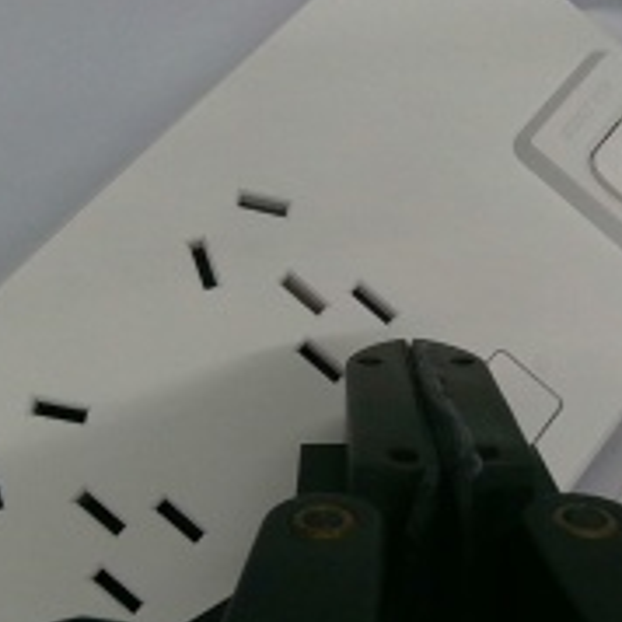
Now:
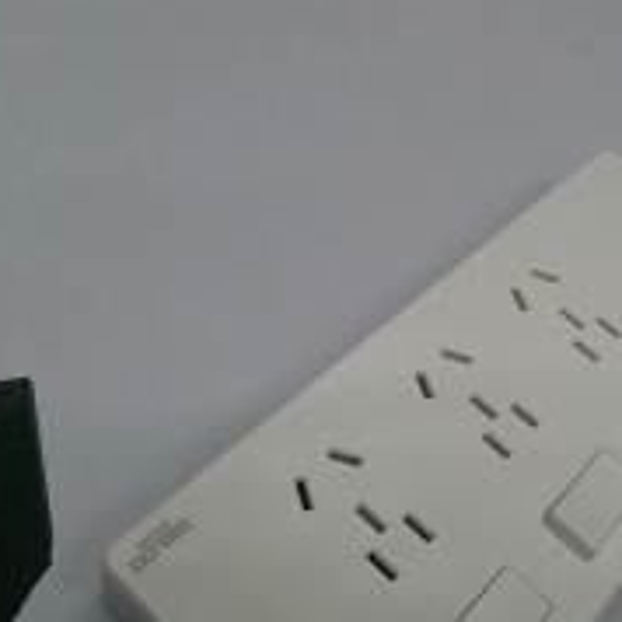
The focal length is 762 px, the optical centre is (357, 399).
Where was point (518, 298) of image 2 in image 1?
[203, 262]
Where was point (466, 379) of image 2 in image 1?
[73, 457]
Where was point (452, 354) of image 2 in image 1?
[51, 407]
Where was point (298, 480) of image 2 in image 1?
out of view
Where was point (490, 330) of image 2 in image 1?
[135, 341]
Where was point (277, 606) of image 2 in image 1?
out of view
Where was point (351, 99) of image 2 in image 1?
out of view
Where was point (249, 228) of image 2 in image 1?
out of view
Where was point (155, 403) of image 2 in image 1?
out of view
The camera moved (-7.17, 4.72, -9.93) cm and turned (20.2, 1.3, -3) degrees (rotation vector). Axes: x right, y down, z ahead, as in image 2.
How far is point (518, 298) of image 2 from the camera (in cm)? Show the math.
Match in image 1: (203, 262)
Lens distortion: small
With the camera's turn undone = (203, 262) rotated by (-20.2, -1.3, 3) degrees = (185, 525)
Parallax in x = 185 - 518 = -333 px
Pixels from centre = 185 - 357 = -172 px
Depth = (focal length × move right - pixels from centre × move ahead) / parallax = (762 × (-7.17) - (-172) × (-9.93)) / (-333) = (-5463.54 - 1707.96) / (-333) = -7171.5 / (-333) = 21.5 cm
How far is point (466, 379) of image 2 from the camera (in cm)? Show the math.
Match in image 1: (73, 457)
Lens distortion: small
With the camera's turn undone = (73, 457) rotated by (-20.2, -1.3, 3) degrees = (15, 731)
Parallax in x = 15 - 466 = -451 px
Pixels from centre = 15 - 357 = -342 px
Depth = (focal length × move right - pixels from centre × move ahead) / parallax = (762 × (-7.17) - (-342) × (-9.93)) / (-451) = (-5463.54 - 3396.06) / (-451) = -8859.6 / (-451) = 19.6 cm
